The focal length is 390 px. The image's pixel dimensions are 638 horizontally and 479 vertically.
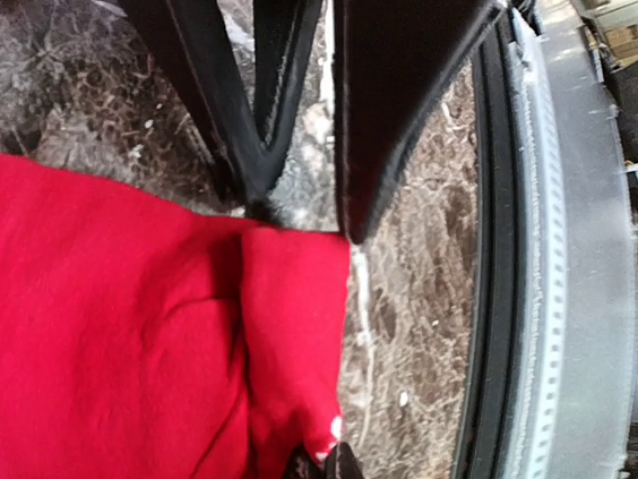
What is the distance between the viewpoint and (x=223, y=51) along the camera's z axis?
0.229 feet

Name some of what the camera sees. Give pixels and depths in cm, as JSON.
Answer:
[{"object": "thick lip", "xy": [294, 332], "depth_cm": 8.5}]

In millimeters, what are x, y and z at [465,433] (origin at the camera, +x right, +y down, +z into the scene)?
(69, 90, 158)

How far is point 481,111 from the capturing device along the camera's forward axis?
0.657 ft

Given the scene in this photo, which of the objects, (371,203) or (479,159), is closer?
(371,203)

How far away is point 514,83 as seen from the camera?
0.792 feet

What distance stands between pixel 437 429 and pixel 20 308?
0.154m

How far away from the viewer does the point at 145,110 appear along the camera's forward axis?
0.307 ft

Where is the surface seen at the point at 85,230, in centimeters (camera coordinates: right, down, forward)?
(-5.3, -0.2, 7.7)

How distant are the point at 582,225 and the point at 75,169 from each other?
0.351 metres

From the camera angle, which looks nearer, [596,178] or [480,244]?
[480,244]

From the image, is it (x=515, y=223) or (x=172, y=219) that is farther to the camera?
(x=515, y=223)

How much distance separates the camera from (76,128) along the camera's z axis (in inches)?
3.23

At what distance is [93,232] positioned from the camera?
0.078 meters

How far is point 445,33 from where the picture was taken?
0.124 feet

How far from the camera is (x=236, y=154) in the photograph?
86 mm

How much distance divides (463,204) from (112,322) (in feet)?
0.502
